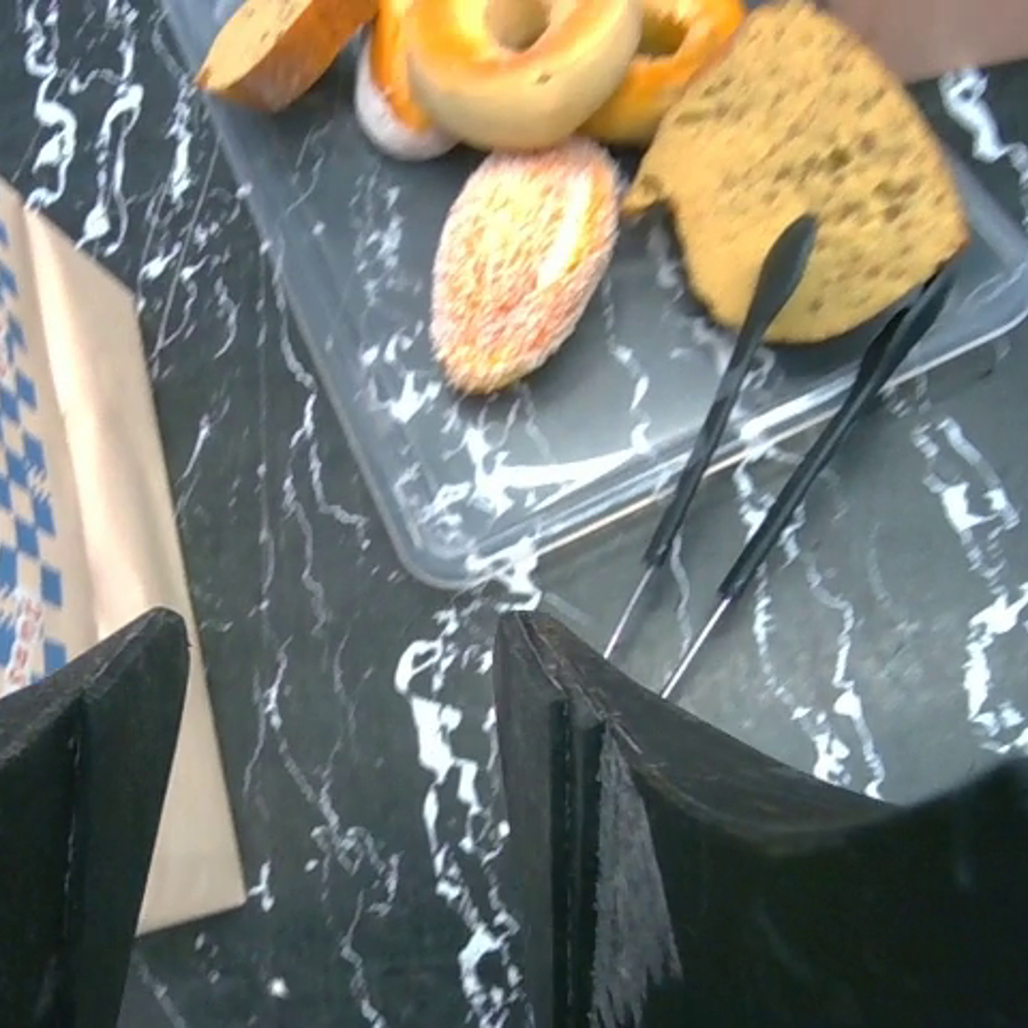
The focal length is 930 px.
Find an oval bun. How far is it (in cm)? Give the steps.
Pixel: (523, 262)
Edge pixels: (477, 392), (559, 146)
Size in pixels = √((559 − 477)² + (392 − 146)²) = 259 px
Actual size ≈ 9.6 cm
Depth = focal length × actual size / size in pixels = 930 × 9.6 / 259 = 34.5 cm
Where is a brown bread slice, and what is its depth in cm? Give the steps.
Pixel: (802, 172)
Edge pixels: (701, 74), (892, 303)
Size in pixels = √((892 − 701)² + (303 − 74)²) = 298 px
Actual size ≈ 10.6 cm
Depth = focal length × actual size / size in pixels = 930 × 10.6 / 298 = 33.1 cm
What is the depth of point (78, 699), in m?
0.10
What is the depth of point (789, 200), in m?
0.32
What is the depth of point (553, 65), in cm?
31.4
